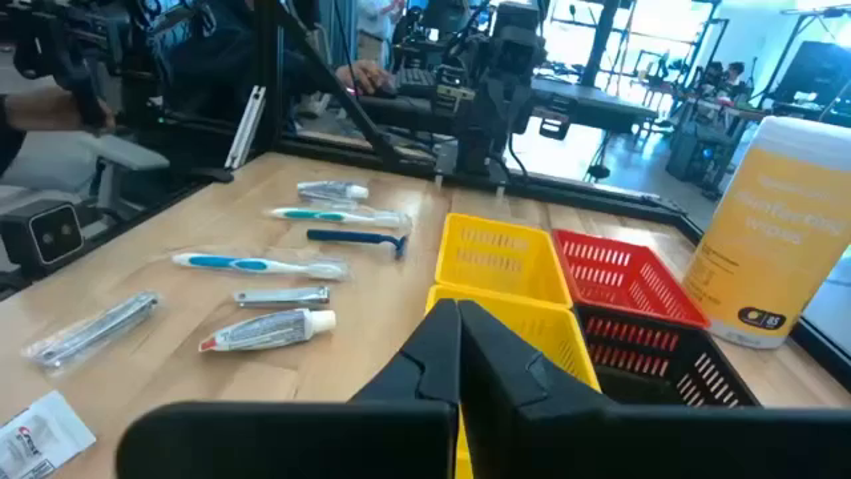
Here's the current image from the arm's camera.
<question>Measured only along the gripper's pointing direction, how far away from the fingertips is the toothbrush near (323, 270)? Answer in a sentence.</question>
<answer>Ignoring sideways offset, the toothbrush near (323, 270) is ahead of the fingertips along the approach axis by 28.7 centimetres.</answer>
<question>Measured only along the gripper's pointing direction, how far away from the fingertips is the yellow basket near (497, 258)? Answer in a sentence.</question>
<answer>Ignoring sideways offset, the yellow basket near (497, 258) is ahead of the fingertips along the approach axis by 35.3 centimetres.</answer>
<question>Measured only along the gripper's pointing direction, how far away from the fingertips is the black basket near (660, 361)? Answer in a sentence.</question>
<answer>Ignoring sideways offset, the black basket near (660, 361) is ahead of the fingertips along the approach axis by 20.2 centimetres.</answer>
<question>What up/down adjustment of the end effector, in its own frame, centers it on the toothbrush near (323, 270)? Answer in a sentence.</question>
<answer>The gripper's vertical error to the toothbrush near (323, 270), expressed in its own frame, is 11.8 centimetres down.</answer>
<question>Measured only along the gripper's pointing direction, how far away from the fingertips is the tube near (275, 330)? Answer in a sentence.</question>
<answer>Ignoring sideways offset, the tube near (275, 330) is ahead of the fingertips along the approach axis by 18.5 centimetres.</answer>
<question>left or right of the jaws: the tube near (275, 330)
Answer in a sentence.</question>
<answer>The side of the gripper that the tube near (275, 330) is on is the left.</answer>
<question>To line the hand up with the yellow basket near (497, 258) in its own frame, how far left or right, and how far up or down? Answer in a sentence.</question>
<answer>The sideways and vertical offset from the gripper's axis to the yellow basket near (497, 258) is 7.3 centimetres right and 13.2 centimetres down.</answer>
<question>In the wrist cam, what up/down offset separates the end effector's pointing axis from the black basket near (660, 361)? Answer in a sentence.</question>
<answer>Viewed through the wrist-mounted camera, the black basket near (660, 361) is displaced vertically from the gripper's boresight by 16.0 centimetres down.</answer>
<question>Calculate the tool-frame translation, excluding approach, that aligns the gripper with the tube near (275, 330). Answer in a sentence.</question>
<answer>The sideways and vertical offset from the gripper's axis to the tube near (275, 330) is 12.2 centimetres left and 12.1 centimetres down.</answer>
